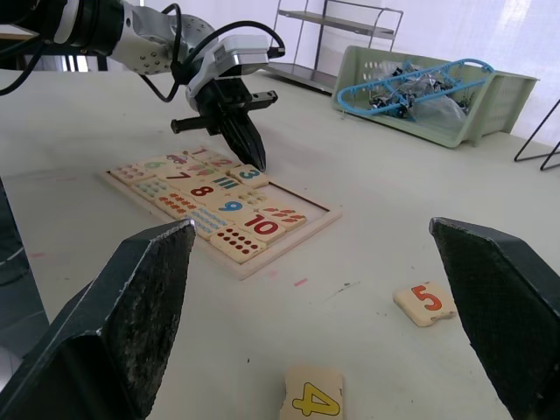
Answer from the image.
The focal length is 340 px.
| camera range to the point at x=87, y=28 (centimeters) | 31.8 |
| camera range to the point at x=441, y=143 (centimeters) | 51.4 |
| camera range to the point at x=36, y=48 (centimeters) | 34.0 |
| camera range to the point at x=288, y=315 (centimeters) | 20.0 |
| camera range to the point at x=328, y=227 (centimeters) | 28.6 |
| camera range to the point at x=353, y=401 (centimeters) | 15.7 |
